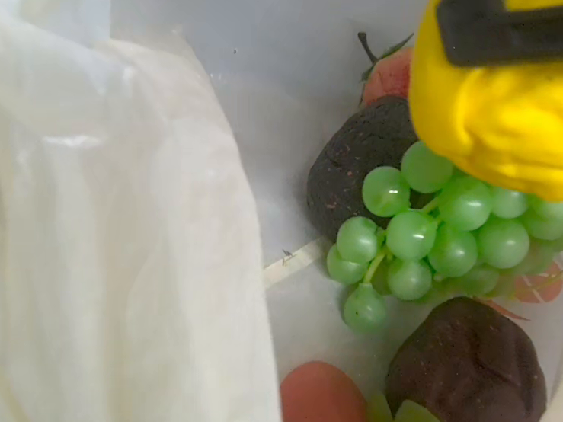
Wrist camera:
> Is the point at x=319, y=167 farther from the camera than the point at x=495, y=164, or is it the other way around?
My answer is the point at x=319, y=167.
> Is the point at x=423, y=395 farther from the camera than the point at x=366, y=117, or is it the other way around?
My answer is the point at x=366, y=117.
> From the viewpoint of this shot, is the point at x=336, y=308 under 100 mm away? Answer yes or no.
no
